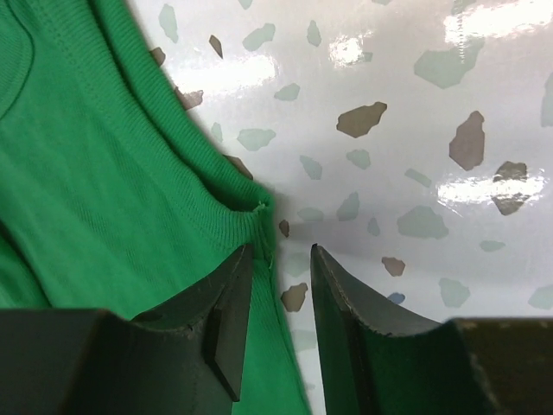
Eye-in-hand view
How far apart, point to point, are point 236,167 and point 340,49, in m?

Best guess: 0.06 m.

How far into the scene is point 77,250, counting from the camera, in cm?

Estimated at 20 cm.

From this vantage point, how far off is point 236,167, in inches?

That's 6 in.

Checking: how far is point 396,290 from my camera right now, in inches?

About 6 in from the camera.

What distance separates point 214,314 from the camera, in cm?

8 cm from the camera.

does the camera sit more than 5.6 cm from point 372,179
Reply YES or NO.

YES

